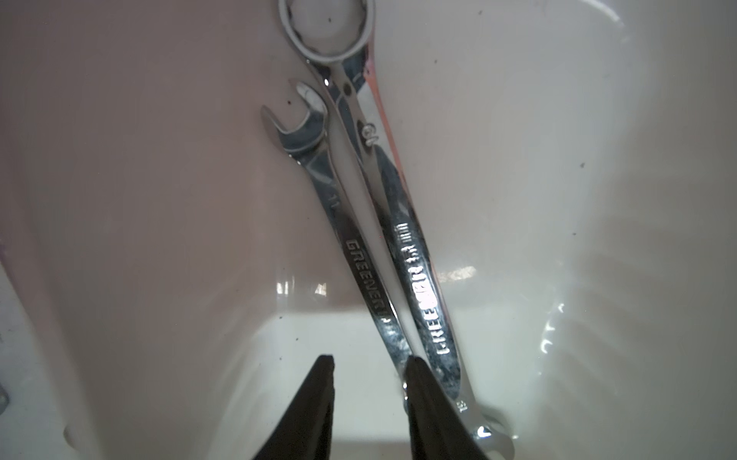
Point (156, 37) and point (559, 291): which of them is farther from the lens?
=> Point (559, 291)
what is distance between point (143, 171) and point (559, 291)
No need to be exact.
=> 17 centimeters
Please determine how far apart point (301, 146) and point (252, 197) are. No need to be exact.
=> 3 centimeters
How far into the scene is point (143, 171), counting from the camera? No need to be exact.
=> 10 centimeters
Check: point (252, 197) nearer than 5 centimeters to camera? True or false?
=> False
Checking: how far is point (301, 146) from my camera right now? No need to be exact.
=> 9 centimeters
